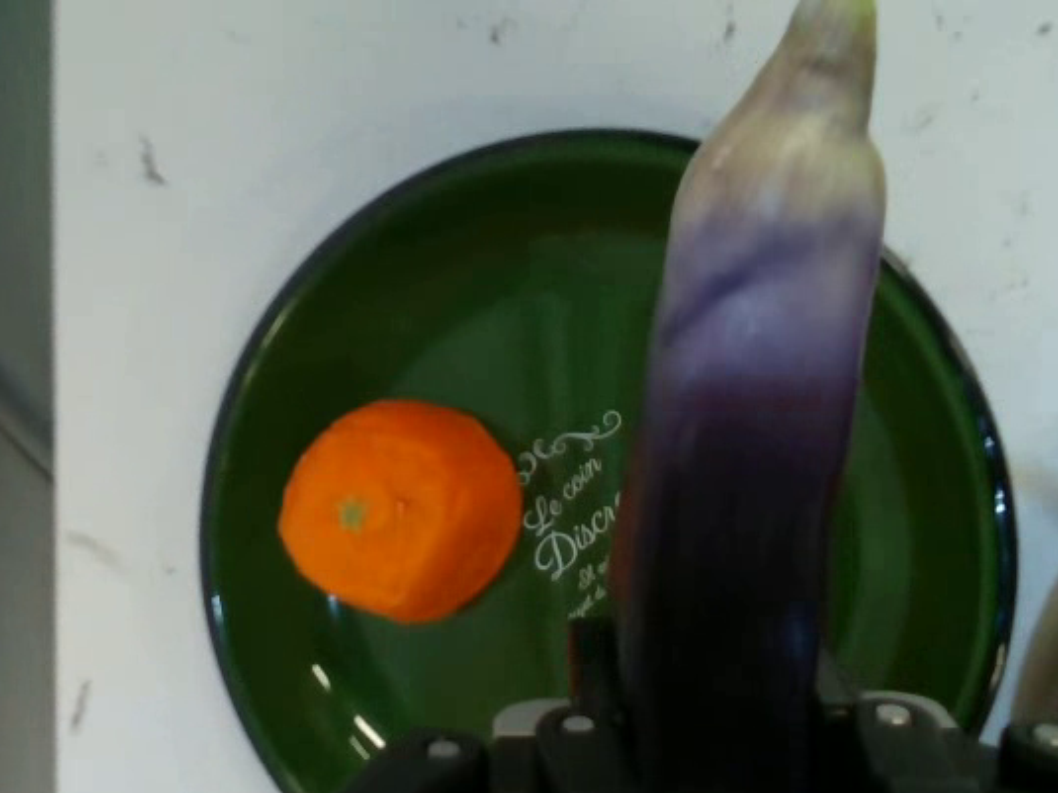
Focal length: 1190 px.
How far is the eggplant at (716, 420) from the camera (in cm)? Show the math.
Real size ≈ 2.3 cm
Opposite edges: (644, 411), (848, 437)
Size in the image = √((848 − 644)² + (437 − 411)²) = 206 px
Depth = focal length × real size / size in the image = 1190 × 2.3 / 206 = 13.3 cm
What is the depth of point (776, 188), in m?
0.130
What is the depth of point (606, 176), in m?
0.340
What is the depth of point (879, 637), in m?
0.329
